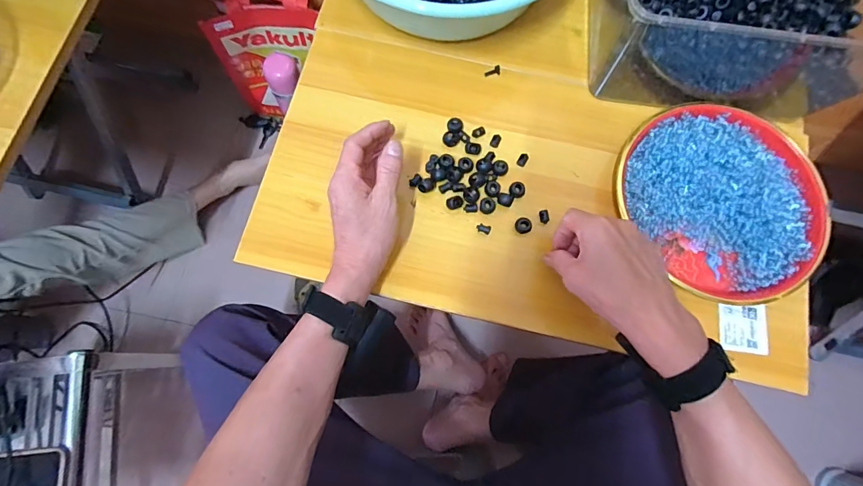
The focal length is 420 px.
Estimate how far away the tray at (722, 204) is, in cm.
45.2
